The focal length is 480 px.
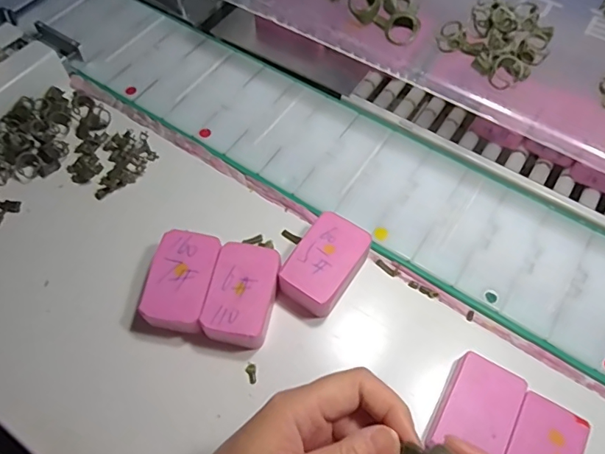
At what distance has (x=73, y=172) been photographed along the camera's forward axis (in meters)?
0.434

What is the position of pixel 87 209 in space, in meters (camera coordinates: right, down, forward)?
(-0.189, -0.015, 0.420)

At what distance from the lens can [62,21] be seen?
526 mm

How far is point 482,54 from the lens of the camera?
0.361 meters

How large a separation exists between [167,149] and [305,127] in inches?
5.16

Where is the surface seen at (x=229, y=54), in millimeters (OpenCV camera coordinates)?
(-77, -180, 502)

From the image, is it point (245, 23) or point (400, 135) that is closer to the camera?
point (400, 135)

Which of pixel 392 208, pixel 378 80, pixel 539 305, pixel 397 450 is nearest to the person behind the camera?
pixel 397 450

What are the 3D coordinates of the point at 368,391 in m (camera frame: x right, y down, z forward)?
(0.033, 0.082, 0.239)

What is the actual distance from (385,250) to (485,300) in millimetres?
86

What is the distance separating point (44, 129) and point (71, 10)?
0.604ft

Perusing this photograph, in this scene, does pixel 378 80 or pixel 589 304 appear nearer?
pixel 589 304

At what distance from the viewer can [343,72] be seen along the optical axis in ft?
1.647

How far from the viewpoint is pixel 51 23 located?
51.8cm

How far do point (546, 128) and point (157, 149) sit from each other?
1.172 ft

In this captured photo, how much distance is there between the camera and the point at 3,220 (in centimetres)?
41.3

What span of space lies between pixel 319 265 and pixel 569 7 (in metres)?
0.298

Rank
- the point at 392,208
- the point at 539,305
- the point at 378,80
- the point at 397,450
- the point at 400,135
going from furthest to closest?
the point at 378,80 → the point at 400,135 → the point at 392,208 → the point at 539,305 → the point at 397,450

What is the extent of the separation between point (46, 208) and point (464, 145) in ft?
1.266

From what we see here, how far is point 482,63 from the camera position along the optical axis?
360mm

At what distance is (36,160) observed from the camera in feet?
1.423

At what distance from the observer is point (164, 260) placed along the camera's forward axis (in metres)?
0.362
